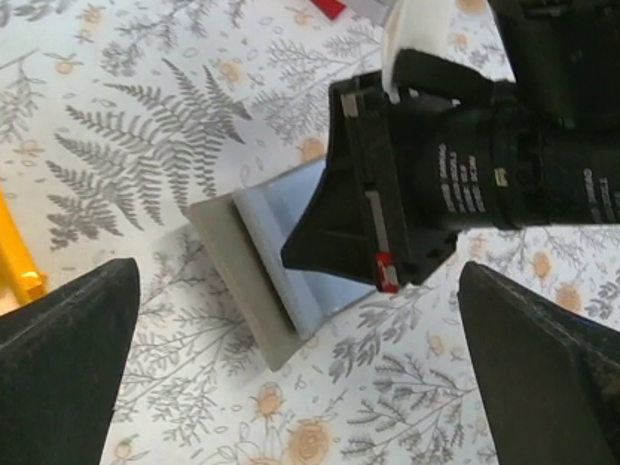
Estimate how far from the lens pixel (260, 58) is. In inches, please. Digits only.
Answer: 16.4
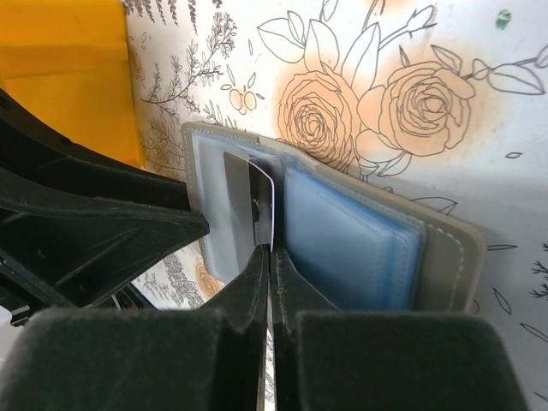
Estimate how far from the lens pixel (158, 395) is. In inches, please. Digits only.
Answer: 1.1
